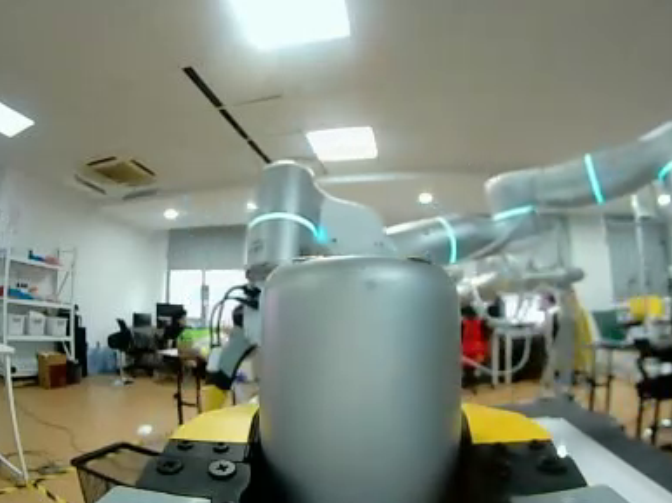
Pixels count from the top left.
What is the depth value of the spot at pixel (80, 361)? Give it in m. 3.9
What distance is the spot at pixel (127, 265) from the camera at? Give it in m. 5.0
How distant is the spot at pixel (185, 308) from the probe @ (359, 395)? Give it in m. 5.6
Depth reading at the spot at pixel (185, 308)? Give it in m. 5.1
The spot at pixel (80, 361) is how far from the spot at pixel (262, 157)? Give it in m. 3.6
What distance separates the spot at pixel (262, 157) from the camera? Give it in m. 3.7
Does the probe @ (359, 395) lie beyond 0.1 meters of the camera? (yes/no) No.
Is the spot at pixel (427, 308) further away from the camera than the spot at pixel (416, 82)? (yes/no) No.
